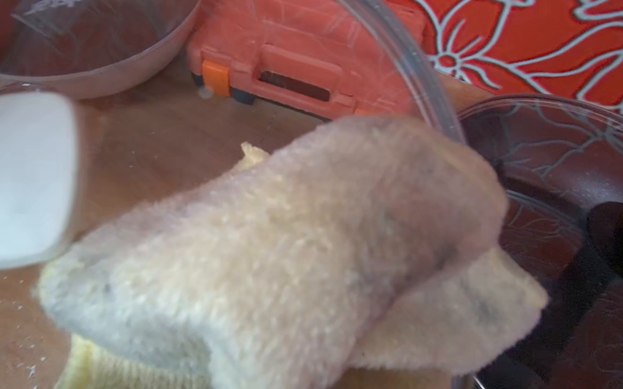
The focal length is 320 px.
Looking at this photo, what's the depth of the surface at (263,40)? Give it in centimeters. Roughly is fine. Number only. 38
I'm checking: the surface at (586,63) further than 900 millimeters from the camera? No.
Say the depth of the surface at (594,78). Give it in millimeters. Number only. 448
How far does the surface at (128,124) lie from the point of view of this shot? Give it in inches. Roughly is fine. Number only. 14
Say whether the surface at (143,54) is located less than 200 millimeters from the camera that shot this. No.
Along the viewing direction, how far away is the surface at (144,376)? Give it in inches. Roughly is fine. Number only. 3
